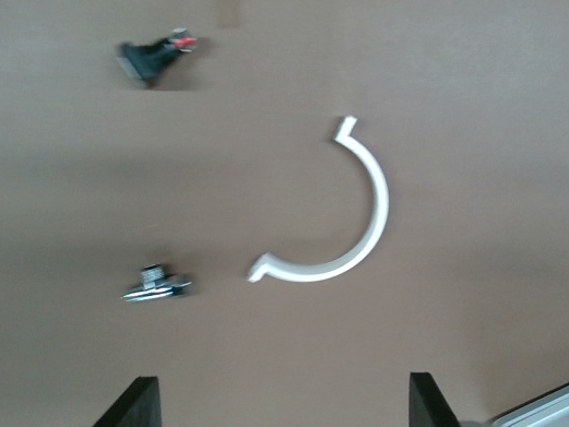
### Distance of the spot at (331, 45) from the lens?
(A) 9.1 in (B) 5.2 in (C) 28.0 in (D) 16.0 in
(D) 16.0 in

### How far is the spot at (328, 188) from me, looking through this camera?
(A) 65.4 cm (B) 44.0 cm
(B) 44.0 cm

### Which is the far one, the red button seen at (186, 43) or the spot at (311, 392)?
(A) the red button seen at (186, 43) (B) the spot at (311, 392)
(B) the spot at (311, 392)

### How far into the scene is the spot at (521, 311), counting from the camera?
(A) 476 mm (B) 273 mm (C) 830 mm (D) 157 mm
(A) 476 mm

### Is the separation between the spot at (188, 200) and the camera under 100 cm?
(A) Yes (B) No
(A) Yes

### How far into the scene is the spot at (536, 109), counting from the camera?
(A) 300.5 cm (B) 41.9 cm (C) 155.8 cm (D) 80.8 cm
(B) 41.9 cm

